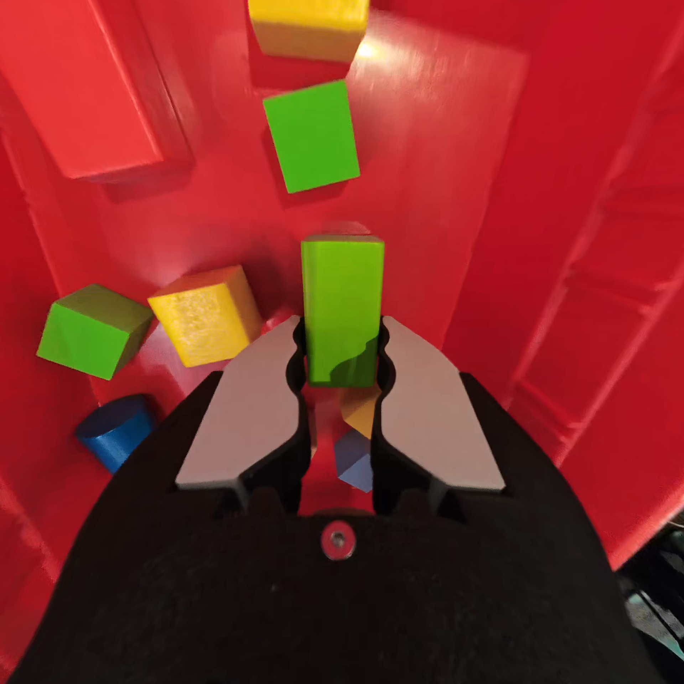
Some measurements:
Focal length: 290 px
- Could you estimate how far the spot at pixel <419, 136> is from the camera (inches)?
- About 4.5 inches
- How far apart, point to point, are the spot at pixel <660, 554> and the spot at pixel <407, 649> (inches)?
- About 122.8 inches
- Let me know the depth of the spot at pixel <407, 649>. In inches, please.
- About 1.5 inches
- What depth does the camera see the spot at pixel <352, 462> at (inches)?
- About 6.5 inches
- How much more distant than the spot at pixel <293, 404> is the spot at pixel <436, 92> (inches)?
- About 1.1 inches
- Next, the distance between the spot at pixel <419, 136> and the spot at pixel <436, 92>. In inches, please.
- About 0.6 inches
